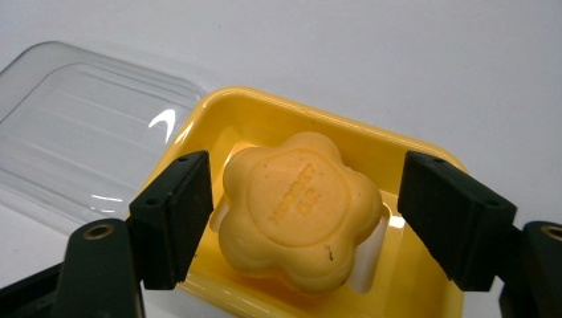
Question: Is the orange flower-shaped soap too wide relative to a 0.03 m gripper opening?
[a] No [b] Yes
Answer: [b]

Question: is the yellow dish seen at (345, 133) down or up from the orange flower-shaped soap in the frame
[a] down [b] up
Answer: [b]

